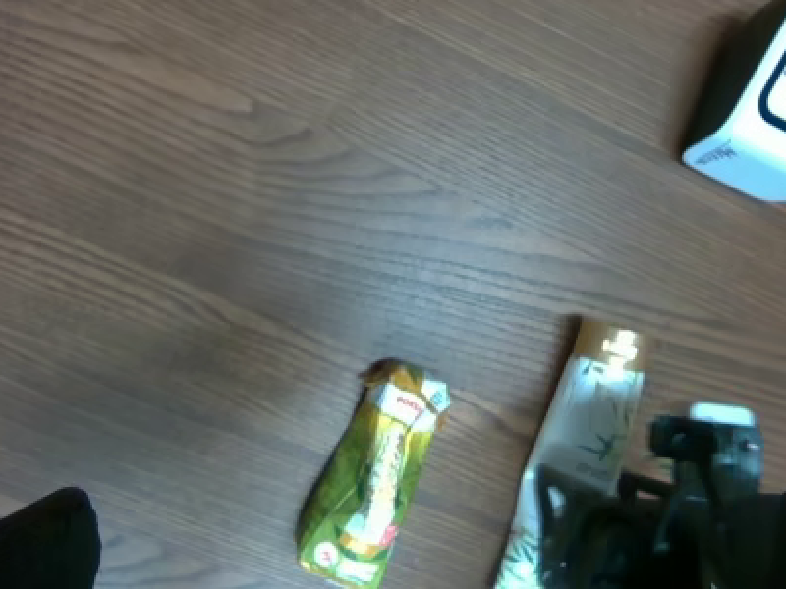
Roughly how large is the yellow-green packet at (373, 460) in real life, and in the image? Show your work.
True size ~ 13.6 cm
Edge pixels: (329, 578), (410, 365)
Size in pixels = sqrt((410 - 329)**2 + (578 - 365)**2) = 228 px
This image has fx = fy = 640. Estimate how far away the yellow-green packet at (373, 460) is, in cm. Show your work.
Distance = focal length * true size / size in pixels = 640 * 13.6 / 228 = 38.2 cm
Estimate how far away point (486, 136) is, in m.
0.432
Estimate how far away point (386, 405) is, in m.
0.383
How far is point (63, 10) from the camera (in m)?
0.381
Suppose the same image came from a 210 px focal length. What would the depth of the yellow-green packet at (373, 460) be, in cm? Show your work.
Distance = focal length * true size / size in pixels = 210 * 13.6 / 228 = 12.5 cm
